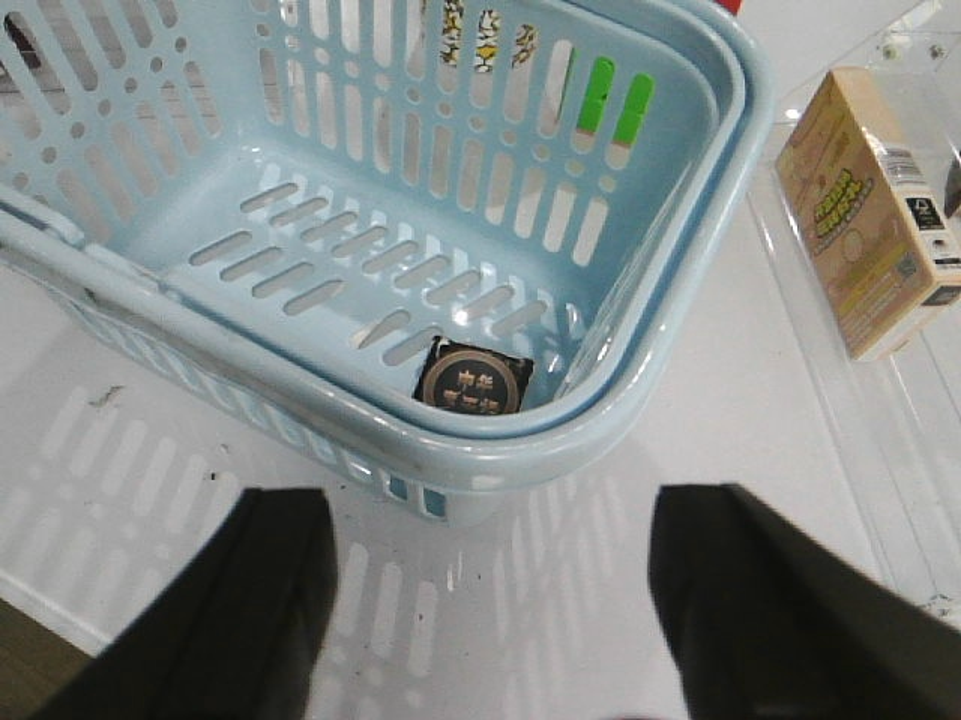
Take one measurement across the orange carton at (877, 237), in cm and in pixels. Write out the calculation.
True span ~ 15.7 cm
Opposite edges: (815, 93), (917, 329)
Span in pixels = sqrt((917 - 815)**2 + (329 - 93)**2) = 257 px
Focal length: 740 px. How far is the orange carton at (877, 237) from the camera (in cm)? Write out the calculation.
Distance = focal length * true span / span in pixels = 740 * 15.7 / 257 = 45.2 cm
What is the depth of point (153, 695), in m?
0.070
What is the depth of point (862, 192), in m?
0.418
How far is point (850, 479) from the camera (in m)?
0.406
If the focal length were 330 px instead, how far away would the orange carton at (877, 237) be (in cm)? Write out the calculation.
Distance = focal length * true span / span in pixels = 330 * 15.7 / 257 = 20.2 cm
